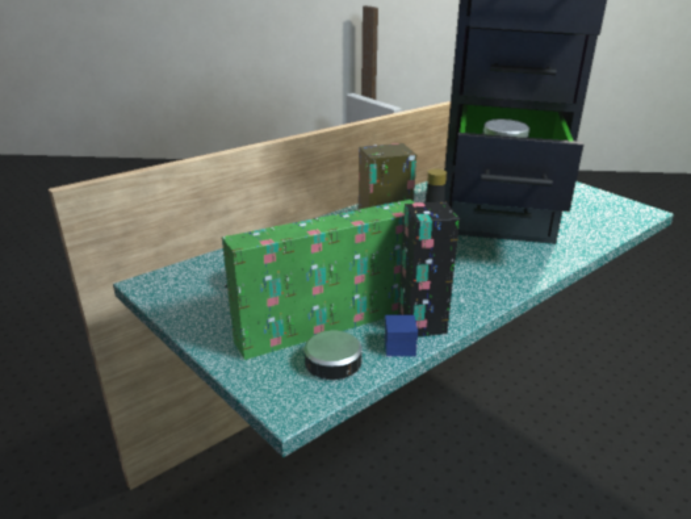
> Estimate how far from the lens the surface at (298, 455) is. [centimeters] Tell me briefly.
It's roughly 167.3 cm from the lens.
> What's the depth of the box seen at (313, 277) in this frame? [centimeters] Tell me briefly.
92.1 cm from the camera.
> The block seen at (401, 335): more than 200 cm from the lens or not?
No
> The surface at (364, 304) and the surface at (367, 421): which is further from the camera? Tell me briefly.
The surface at (367, 421) is more distant.
